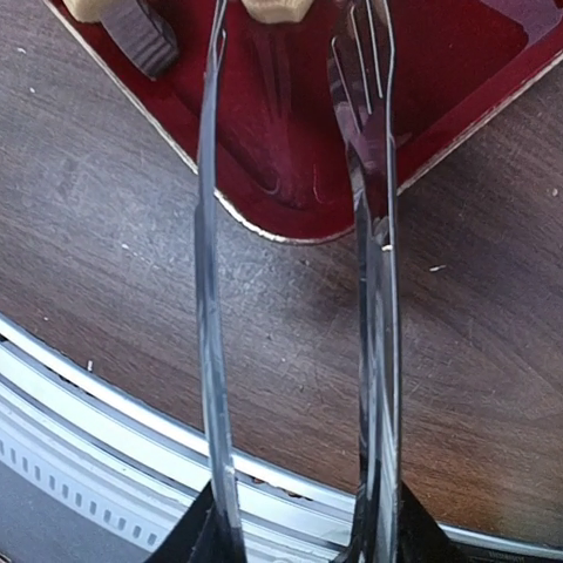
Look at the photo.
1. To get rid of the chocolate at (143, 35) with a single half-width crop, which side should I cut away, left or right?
Left
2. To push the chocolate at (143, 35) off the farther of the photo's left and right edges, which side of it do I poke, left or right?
Left
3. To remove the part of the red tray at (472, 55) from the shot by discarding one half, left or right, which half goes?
Right
